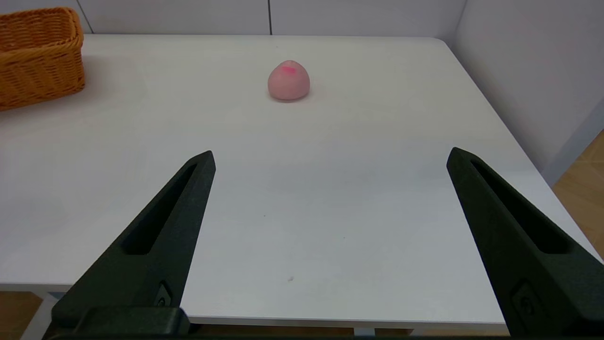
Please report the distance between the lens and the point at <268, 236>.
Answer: 297 millimetres.
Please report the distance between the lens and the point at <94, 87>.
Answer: 514 millimetres.
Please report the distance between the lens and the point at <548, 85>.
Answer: 392 millimetres.
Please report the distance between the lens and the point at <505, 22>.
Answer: 478 millimetres.
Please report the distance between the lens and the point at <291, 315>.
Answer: 242 millimetres.
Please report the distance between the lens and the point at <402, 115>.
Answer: 446 millimetres.
